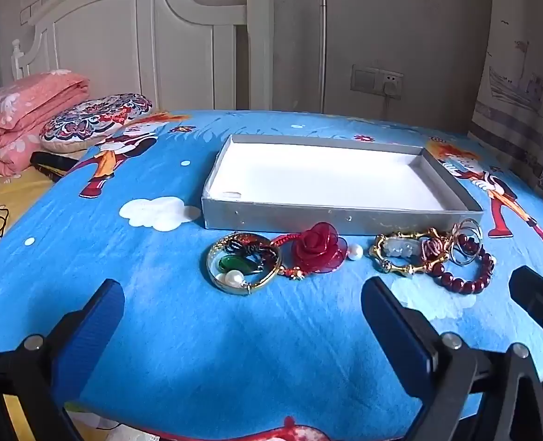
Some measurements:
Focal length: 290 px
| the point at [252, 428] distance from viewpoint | 13 centimetres |
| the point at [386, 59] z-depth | 77 centimetres |
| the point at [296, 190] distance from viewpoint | 32 centimetres |
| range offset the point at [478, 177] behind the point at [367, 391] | 25 centimetres |
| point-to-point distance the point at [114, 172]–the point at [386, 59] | 85 centimetres |
